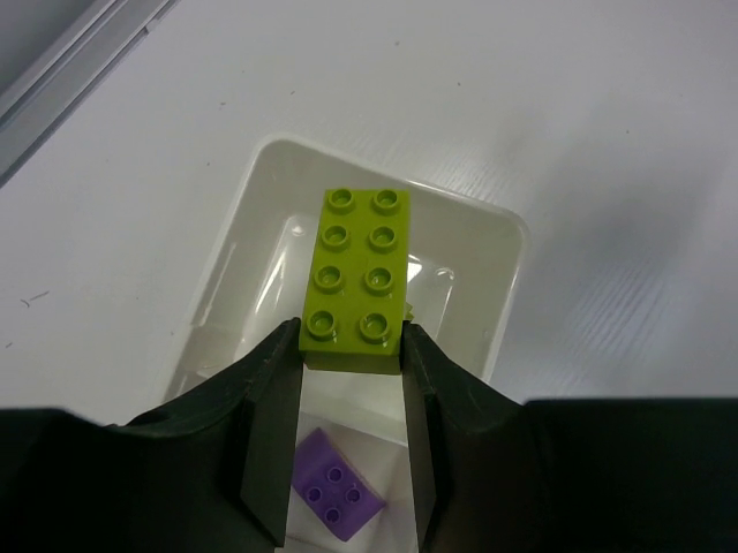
For this image, determine the depth of the tray seen at (507,230). Use millimetres. Approximately 227 mm.
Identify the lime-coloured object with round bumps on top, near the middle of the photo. It is a green toy building brick.
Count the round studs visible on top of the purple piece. Four studs
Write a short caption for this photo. Gripper holding a green brick over a white tray
